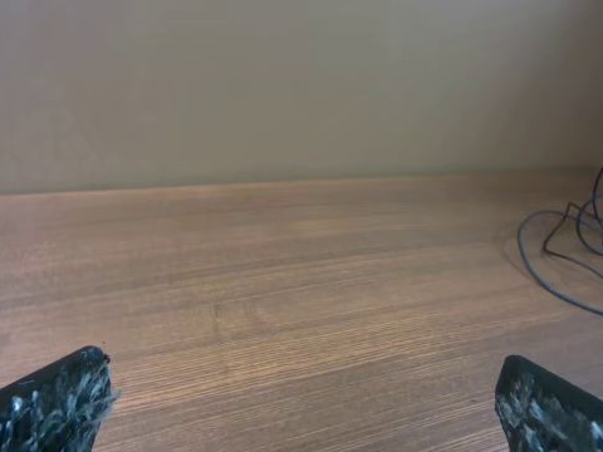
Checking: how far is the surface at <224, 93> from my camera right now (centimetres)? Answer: 58 centimetres
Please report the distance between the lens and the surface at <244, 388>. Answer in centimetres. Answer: 30 centimetres
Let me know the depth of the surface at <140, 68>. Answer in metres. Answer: 0.53 metres
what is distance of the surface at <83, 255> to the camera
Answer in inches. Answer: 17 inches
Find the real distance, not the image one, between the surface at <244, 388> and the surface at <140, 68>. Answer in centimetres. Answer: 43 centimetres
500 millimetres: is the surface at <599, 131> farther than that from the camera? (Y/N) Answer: Y
